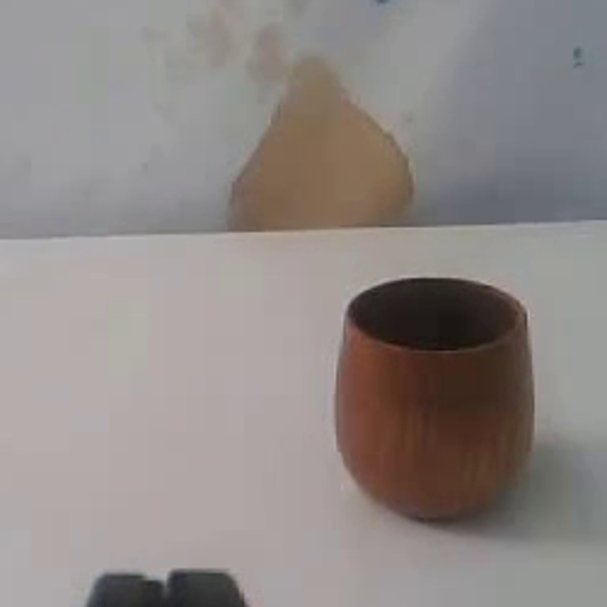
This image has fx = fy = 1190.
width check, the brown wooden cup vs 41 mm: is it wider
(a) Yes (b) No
a

